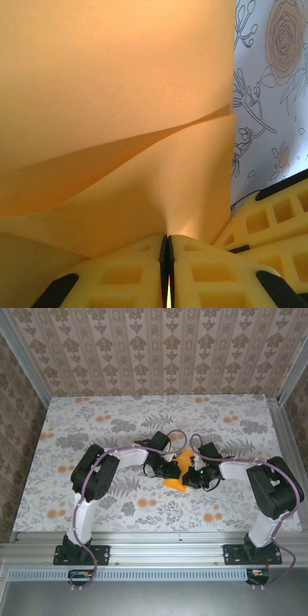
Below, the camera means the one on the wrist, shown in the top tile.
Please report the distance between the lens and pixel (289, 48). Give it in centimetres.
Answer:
roughly 12.4 cm
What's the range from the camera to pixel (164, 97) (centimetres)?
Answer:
roughly 8.2 cm
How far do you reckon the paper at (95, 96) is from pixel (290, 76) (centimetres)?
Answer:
roughly 11.2 cm
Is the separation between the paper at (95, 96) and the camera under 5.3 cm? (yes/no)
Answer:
no
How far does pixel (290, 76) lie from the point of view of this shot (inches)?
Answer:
roughly 5.1 in
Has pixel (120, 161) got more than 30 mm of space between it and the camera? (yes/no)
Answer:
yes
